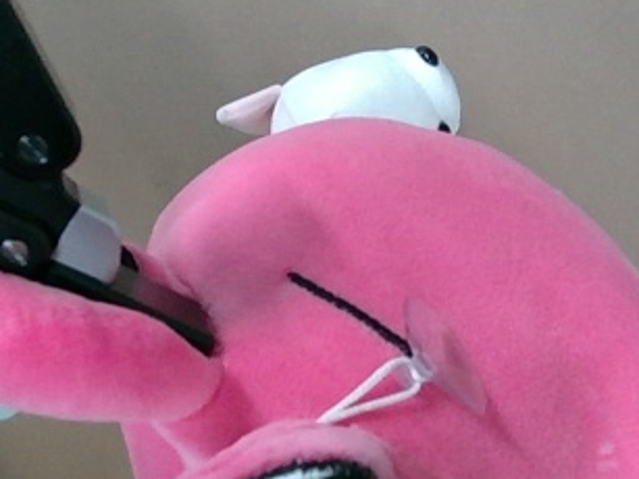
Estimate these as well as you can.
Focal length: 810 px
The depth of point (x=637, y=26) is 515 mm.
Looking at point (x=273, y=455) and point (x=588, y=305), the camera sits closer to point (x=273, y=455).
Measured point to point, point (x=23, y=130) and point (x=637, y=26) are 462 mm apart.
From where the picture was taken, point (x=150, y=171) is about 691 mm away.
